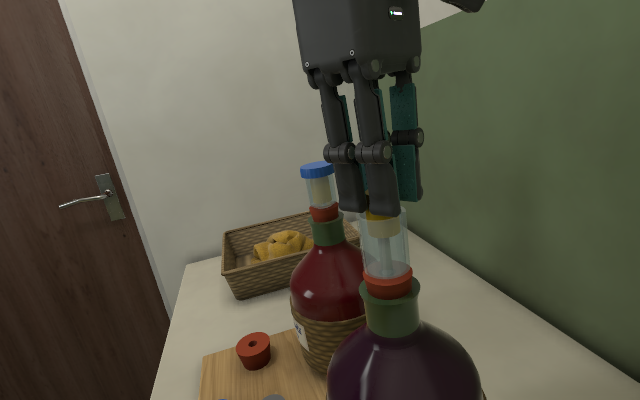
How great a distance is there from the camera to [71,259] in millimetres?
1080

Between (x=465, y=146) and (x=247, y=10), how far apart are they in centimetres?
68.1

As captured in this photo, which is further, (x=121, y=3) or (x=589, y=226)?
(x=121, y=3)

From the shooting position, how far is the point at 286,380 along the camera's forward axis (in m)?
0.524

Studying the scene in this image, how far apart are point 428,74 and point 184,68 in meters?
0.635

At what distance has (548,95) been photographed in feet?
1.595

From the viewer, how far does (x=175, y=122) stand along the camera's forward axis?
95.0 cm

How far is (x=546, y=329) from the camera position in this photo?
55.5 cm

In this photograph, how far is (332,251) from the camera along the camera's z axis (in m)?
0.488

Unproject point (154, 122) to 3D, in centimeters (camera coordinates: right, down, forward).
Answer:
(-45.5, -21.3, 93.7)

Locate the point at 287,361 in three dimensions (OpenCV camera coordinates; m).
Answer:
(-0.054, 0.266, 0.562)

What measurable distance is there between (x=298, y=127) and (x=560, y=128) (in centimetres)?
70.1

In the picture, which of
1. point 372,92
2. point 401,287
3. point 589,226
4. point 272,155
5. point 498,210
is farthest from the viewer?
point 272,155

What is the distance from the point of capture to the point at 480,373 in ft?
1.628

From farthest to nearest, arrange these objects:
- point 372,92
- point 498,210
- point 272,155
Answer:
point 272,155
point 498,210
point 372,92

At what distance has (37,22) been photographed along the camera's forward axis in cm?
91.2

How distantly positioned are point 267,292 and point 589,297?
23.60 inches

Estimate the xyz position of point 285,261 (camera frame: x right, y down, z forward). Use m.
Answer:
(-0.078, 0.140, 0.775)

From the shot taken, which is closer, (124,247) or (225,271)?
(225,271)

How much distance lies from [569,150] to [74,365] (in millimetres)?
1513

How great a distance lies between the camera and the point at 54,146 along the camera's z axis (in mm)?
993

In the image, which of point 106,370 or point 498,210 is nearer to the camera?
point 498,210

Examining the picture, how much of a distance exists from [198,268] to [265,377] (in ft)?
1.759
